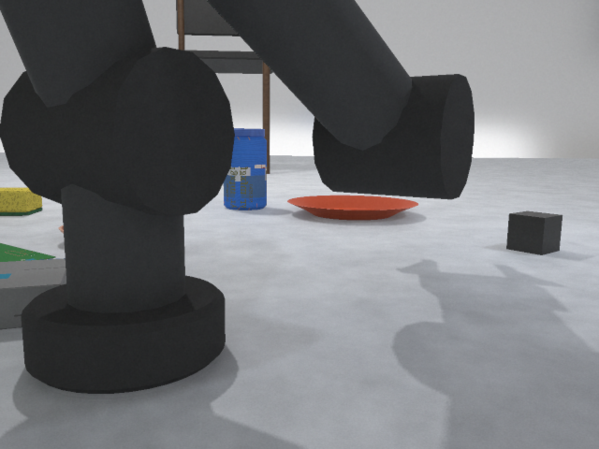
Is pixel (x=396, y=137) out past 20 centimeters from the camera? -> Yes.
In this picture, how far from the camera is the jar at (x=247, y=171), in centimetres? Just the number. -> 92.4
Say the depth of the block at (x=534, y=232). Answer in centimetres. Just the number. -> 58.9
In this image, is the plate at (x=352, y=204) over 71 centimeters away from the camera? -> Yes.
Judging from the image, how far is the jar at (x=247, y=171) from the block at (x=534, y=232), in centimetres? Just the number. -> 50.4
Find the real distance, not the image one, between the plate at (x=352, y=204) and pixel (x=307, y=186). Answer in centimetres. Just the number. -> 50.0
